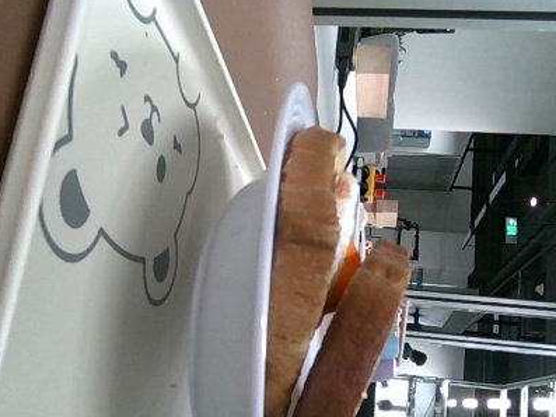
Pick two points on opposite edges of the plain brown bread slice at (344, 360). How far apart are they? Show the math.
True span ≈ 1.7 cm
Edges: (319, 350), (372, 372)
Span in the image = sqrt((372 - 319)^2 + (372 - 350)^2) = 57 px
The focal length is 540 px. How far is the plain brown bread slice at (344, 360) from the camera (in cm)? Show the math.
Depth = focal length * true span / span in the image = 540 * 1.7 / 57 = 16.1 cm
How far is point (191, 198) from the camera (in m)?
0.25
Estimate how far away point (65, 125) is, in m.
0.15
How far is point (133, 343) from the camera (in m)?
0.20
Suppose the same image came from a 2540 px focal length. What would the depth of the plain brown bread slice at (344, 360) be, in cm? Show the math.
Depth = focal length * true span / span in the image = 2540 * 1.7 / 57 = 75.8 cm
